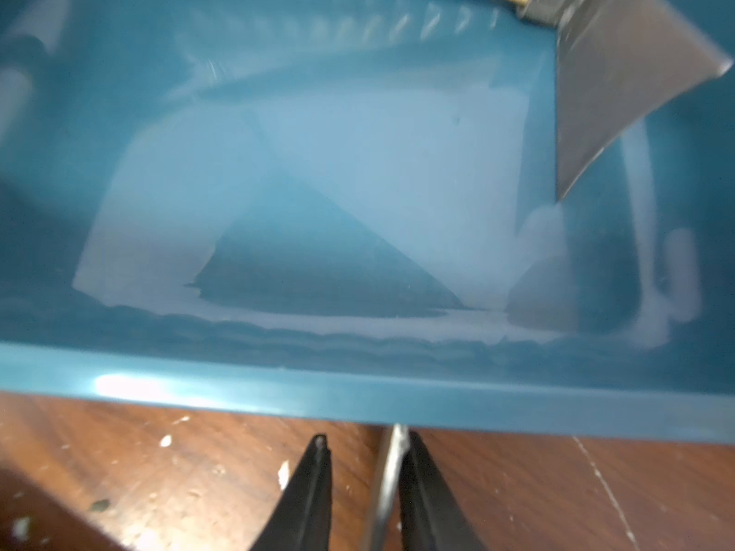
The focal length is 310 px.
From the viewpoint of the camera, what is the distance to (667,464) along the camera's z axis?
0.12m

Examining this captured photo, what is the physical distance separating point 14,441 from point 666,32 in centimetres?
27.0

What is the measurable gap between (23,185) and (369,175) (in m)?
0.14

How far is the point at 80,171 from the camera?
0.421ft

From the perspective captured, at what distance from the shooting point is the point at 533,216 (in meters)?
0.14

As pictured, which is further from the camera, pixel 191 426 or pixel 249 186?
pixel 249 186

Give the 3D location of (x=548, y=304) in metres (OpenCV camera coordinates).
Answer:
(0.070, 0.011, 0.124)

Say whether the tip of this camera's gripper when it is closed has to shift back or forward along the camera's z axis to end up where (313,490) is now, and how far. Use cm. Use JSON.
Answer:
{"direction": "back", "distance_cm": 2.6}

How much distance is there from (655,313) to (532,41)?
0.442 feet

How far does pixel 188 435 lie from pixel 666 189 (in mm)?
212

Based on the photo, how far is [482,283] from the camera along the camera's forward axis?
12.7 centimetres

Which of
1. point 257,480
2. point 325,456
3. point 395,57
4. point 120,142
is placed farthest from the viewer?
point 395,57

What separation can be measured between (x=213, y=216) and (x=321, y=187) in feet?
0.16

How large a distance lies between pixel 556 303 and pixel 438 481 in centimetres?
8.4

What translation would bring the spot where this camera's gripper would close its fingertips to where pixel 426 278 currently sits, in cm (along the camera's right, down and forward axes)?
(2.3, -5.1, 3.3)

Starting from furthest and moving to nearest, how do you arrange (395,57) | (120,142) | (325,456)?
(395,57) → (120,142) → (325,456)

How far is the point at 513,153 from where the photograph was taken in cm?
14.6

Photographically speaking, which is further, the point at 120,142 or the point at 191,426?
the point at 120,142

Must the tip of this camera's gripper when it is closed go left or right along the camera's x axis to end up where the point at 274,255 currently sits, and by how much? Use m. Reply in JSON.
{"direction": "left", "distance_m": 0.039}

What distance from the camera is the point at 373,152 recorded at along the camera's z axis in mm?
146

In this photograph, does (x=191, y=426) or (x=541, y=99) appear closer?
(x=191, y=426)

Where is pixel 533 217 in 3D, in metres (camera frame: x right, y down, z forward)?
(0.071, -0.023, 0.135)

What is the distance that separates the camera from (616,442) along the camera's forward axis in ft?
0.39

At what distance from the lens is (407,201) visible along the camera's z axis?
13.9 cm

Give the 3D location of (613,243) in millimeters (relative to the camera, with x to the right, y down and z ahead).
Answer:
(100, -12, 130)

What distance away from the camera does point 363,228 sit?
13.5 centimetres

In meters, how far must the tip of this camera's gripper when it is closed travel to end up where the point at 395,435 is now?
0.01
